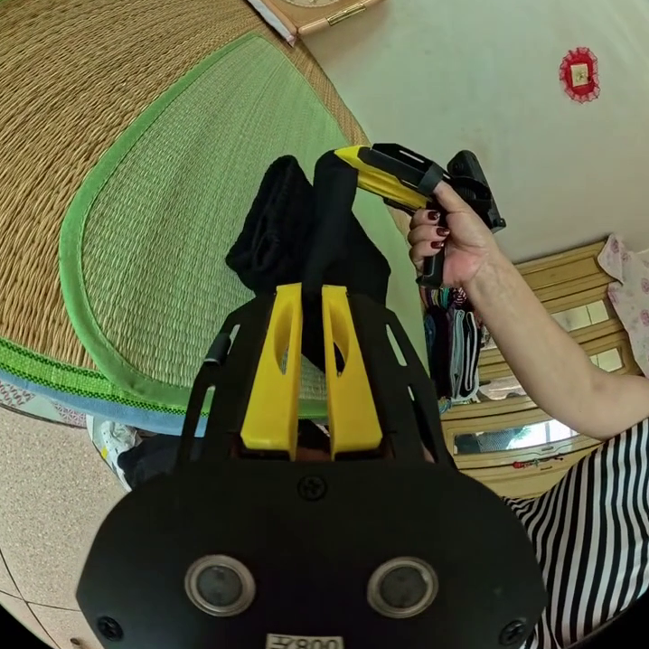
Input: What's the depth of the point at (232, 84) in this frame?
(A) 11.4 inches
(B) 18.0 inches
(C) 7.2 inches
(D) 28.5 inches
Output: A
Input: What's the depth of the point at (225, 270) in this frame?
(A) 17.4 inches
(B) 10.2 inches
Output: B
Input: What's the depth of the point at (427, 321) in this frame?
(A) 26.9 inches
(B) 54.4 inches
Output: B
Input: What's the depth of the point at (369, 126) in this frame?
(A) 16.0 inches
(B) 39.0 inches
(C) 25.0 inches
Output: B
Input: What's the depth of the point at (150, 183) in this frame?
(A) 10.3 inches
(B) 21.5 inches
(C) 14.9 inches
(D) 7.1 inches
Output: D
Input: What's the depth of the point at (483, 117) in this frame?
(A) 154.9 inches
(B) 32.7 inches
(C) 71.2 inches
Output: B
